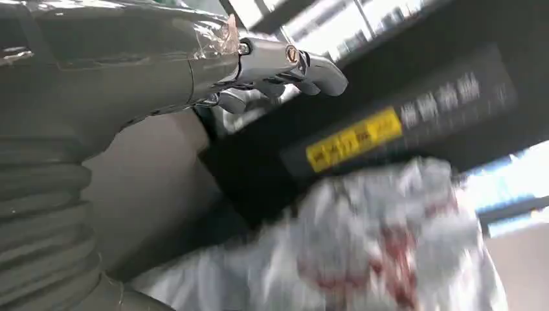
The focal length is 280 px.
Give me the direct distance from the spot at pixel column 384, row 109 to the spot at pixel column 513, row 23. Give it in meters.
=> 0.107
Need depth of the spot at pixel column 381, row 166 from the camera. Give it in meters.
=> 0.280
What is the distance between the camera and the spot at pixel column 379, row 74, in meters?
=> 0.249
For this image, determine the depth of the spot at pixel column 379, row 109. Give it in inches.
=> 10.2
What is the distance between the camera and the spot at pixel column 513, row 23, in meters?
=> 0.208
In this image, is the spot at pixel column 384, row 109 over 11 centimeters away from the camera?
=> yes
